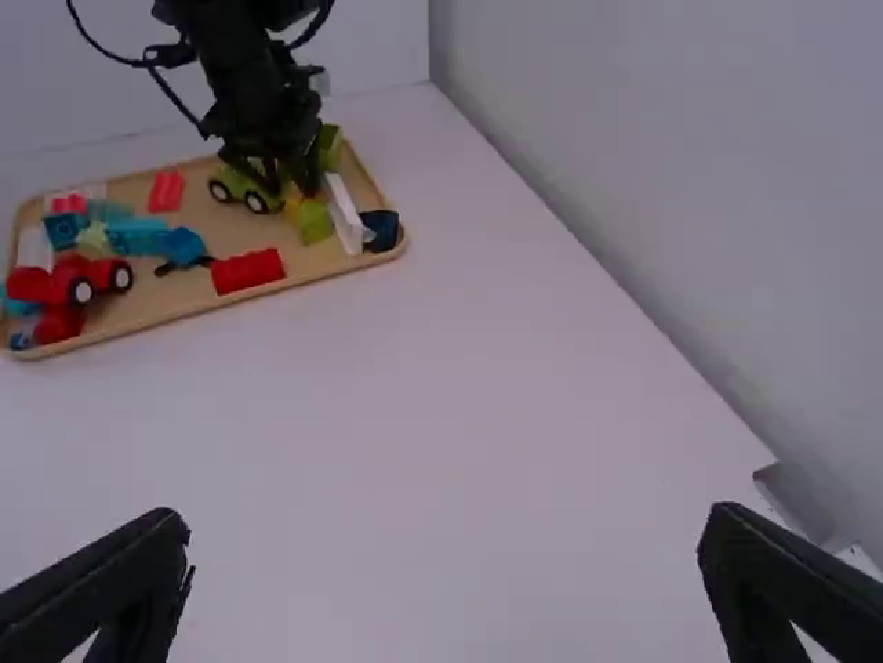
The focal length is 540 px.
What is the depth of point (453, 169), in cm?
67.2
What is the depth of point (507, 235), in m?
0.580
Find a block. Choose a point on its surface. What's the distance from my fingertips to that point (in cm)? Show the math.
Where the fingertips would meet: pixel (447, 536), depth ≈ 9.5 cm
Block: pixel (313, 224), depth ≈ 54.9 cm
Ahead = object depth − fingertip depth = 54.9 − 9.5 = 45.4 cm
Right of the fingertips ≈ -13.2 cm
Down from the fingertips ≈ -15.0 cm
Total distance = √(ahead² + right² + down²) = √(45.4² + (-13.2)² + (-15.0)²) = 49.6 cm
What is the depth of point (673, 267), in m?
0.487
